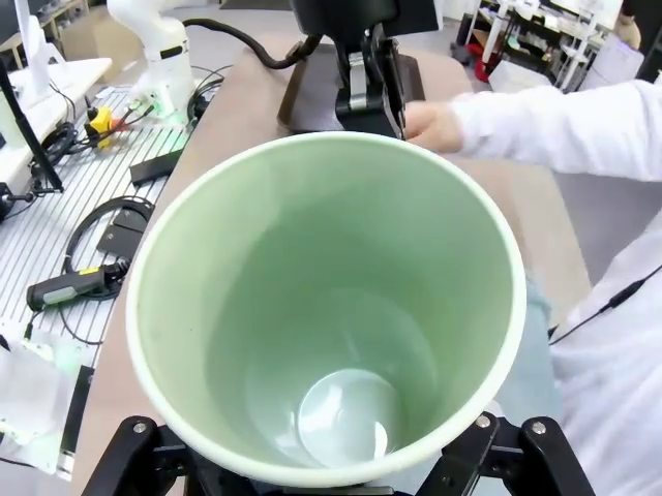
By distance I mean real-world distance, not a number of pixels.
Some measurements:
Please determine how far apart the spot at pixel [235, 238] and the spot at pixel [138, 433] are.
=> 0.069 meters
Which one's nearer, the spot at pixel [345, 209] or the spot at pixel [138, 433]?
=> the spot at pixel [138, 433]
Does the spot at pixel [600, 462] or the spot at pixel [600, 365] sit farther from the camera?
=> the spot at pixel [600, 365]
